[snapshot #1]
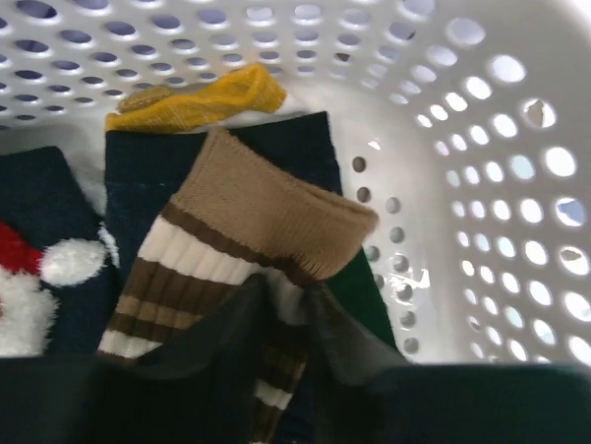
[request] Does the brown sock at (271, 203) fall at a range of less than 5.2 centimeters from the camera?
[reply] no
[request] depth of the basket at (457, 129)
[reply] around 11.3 centimeters
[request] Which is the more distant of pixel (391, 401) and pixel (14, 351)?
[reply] pixel (14, 351)
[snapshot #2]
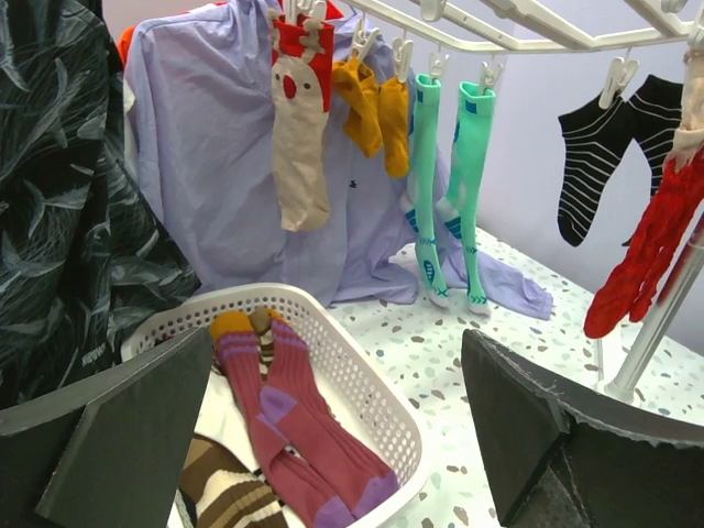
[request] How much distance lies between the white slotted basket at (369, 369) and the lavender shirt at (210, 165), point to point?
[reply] around 30.2 centimeters
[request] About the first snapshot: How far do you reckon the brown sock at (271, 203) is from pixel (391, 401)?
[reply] around 9.4 centimeters
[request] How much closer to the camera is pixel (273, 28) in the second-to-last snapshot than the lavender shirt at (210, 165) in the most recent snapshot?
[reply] 40.8 centimeters
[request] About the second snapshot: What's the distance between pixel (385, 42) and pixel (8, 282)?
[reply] around 54.1 centimeters
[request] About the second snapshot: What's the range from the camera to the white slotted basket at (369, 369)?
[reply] around 48.8 centimeters
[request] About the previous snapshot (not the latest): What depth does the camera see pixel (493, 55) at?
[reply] around 8.3 centimeters
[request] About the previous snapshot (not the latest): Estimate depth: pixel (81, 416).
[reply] around 3.5 centimeters
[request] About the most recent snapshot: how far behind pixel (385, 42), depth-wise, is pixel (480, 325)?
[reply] around 9.8 centimeters
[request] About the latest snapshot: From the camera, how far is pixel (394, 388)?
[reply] around 46.0 centimeters
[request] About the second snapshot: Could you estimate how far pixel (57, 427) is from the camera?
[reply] around 7.0 centimeters
